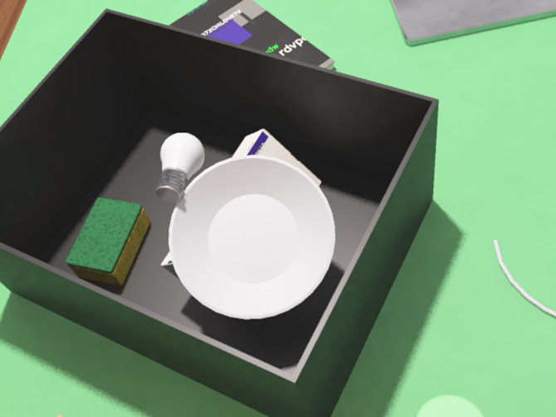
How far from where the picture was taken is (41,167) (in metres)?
0.77

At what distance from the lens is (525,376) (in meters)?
0.64

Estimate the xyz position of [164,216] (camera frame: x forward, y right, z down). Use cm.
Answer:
(81.4, -13.6, 0.9)

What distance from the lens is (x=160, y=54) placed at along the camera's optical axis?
79.4 centimetres

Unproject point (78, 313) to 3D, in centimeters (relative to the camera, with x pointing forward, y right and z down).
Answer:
(70.2, -20.5, 10.8)

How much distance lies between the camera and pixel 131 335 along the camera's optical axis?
660 mm

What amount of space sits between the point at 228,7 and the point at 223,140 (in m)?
0.24

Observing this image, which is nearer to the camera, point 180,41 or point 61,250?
point 180,41

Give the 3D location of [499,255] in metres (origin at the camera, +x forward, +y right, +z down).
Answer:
(0.714, 0.237, 0.050)

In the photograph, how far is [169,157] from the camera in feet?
2.21

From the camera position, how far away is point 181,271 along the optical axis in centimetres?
65.5

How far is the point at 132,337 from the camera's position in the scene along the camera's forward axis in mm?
663

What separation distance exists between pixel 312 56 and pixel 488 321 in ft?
1.40

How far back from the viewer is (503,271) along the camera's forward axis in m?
0.71

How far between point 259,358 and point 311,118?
0.875ft

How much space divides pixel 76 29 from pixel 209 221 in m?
0.51

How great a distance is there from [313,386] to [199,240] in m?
0.20

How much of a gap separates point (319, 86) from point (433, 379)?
316mm

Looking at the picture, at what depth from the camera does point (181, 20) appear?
3.243ft
